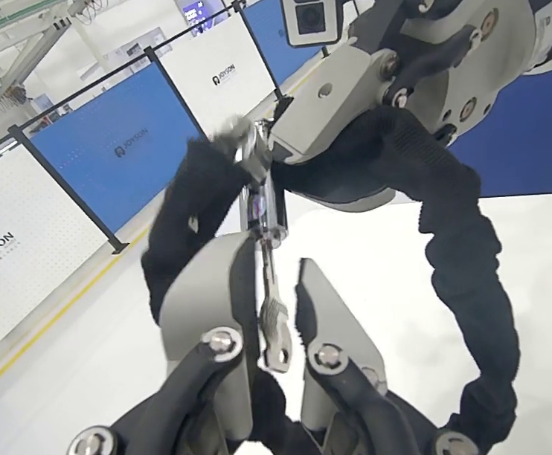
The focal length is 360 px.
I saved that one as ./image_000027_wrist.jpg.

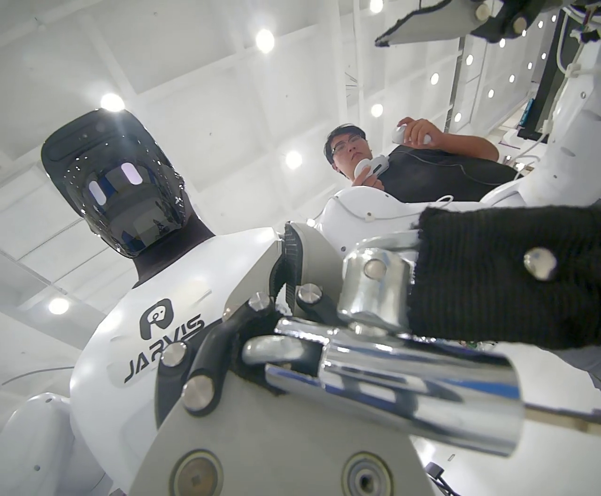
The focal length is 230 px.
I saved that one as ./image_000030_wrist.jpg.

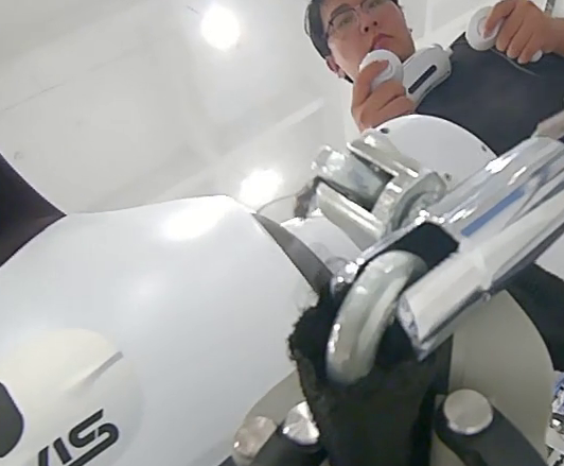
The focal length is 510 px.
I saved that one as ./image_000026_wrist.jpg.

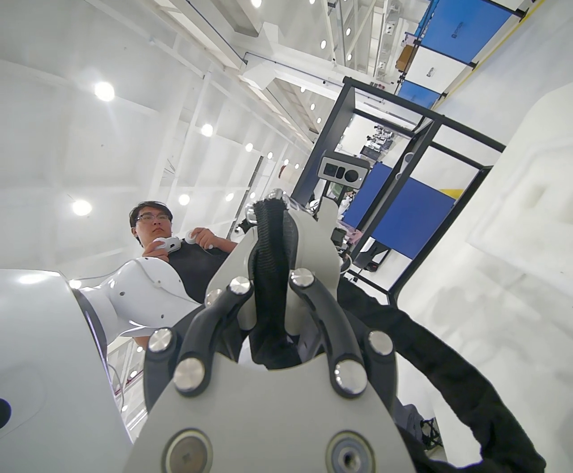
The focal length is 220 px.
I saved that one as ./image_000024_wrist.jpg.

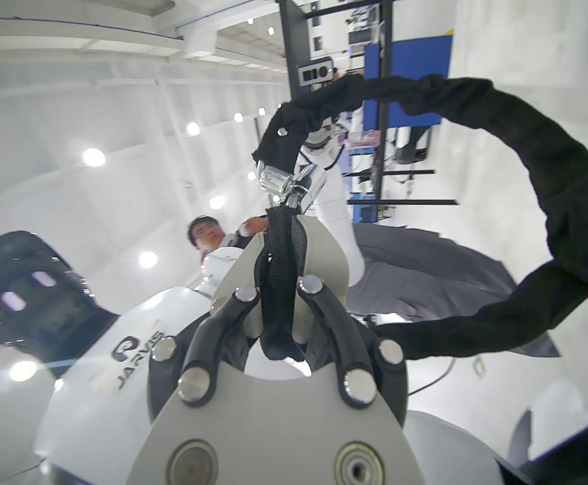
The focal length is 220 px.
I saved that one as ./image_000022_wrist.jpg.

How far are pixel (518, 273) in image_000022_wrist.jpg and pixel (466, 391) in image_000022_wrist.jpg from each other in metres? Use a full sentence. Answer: Measured in 3D, the distance from pixel (518, 273) in image_000022_wrist.jpg to pixel (466, 391) in image_000022_wrist.jpg is 1.866m.
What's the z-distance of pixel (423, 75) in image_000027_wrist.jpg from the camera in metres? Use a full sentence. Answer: The estimated depth of pixel (423, 75) in image_000027_wrist.jpg from the camera is 0.136m.
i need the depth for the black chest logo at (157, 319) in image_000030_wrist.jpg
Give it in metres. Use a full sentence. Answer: In camera coordinates, the black chest logo at (157, 319) in image_000030_wrist.jpg has a depth of 0.188m.
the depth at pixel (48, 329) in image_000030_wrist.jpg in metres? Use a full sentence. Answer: In camera coordinates, pixel (48, 329) in image_000030_wrist.jpg has a depth of 3.317m.
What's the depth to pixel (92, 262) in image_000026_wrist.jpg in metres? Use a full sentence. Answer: The estimated depth of pixel (92, 262) in image_000026_wrist.jpg from the camera is 0.251m.
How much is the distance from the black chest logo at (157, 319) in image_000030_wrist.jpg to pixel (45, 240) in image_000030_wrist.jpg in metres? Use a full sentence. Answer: The segment joining the black chest logo at (157, 319) in image_000030_wrist.jpg and pixel (45, 240) in image_000030_wrist.jpg has a length of 3.993m.
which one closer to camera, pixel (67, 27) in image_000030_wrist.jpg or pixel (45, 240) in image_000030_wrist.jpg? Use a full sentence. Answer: Between pixel (67, 27) in image_000030_wrist.jpg and pixel (45, 240) in image_000030_wrist.jpg, the lens is nearest to pixel (67, 27) in image_000030_wrist.jpg.
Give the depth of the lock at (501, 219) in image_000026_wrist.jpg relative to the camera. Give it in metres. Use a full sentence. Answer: Relative to the camera, the lock at (501, 219) in image_000026_wrist.jpg sits at a depth of 0.076m.
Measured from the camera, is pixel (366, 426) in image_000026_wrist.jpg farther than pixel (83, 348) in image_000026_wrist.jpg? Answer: no
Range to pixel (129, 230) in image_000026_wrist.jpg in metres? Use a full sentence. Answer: Relative to the camera, pixel (129, 230) in image_000026_wrist.jpg sits at a depth of 0.278m.
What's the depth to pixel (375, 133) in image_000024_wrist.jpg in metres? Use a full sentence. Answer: From the lens, pixel (375, 133) in image_000024_wrist.jpg is about 5.312m away.
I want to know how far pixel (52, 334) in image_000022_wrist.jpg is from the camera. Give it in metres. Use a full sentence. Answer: The camera is separated from pixel (52, 334) in image_000022_wrist.jpg by 0.318m.
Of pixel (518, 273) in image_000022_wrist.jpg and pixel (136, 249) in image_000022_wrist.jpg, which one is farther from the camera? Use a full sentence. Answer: Ranking pixel (136, 249) in image_000022_wrist.jpg and pixel (518, 273) in image_000022_wrist.jpg by depth, the farther comes out as pixel (136, 249) in image_000022_wrist.jpg.
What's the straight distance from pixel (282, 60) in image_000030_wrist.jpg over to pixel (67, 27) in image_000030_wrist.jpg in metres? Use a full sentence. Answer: Measured in 3D, the distance from pixel (282, 60) in image_000030_wrist.jpg to pixel (67, 27) in image_000030_wrist.jpg is 2.464m.
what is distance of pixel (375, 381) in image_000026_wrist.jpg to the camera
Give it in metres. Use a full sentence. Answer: The z-distance from the camera to pixel (375, 381) in image_000026_wrist.jpg is 0.075m.
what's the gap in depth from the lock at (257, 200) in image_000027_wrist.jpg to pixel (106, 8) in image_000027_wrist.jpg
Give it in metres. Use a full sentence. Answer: The difference in camera distance, pixel (106, 8) in image_000027_wrist.jpg minus the lock at (257, 200) in image_000027_wrist.jpg, is 5.650m.
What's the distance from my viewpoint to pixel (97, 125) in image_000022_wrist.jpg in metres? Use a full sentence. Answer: From where the picture was taken, pixel (97, 125) in image_000022_wrist.jpg is about 2.871m away.
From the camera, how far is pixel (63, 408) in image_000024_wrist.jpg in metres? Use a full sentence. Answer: From the lens, pixel (63, 408) in image_000024_wrist.jpg is about 0.166m away.
